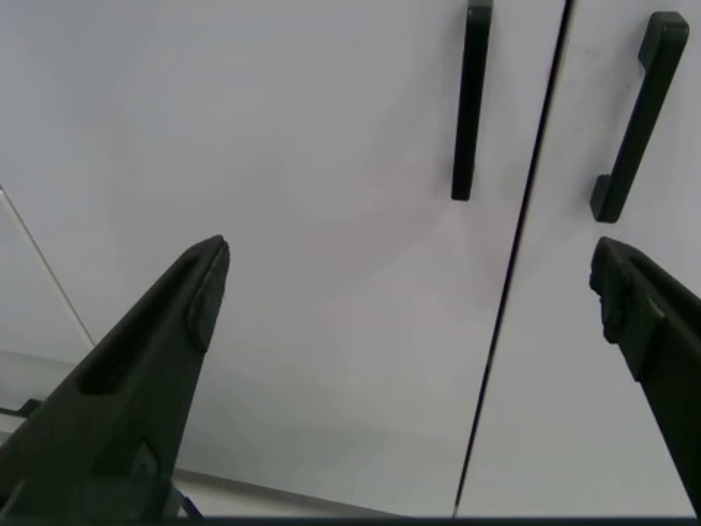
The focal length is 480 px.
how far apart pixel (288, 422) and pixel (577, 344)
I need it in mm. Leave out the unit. 306
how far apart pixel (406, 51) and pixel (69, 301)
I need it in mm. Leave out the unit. 391
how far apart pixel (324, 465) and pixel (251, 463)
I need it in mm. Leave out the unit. 99
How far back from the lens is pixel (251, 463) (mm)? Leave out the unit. 593
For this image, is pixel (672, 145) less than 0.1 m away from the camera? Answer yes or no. no
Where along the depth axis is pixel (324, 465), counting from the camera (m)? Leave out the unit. 0.555
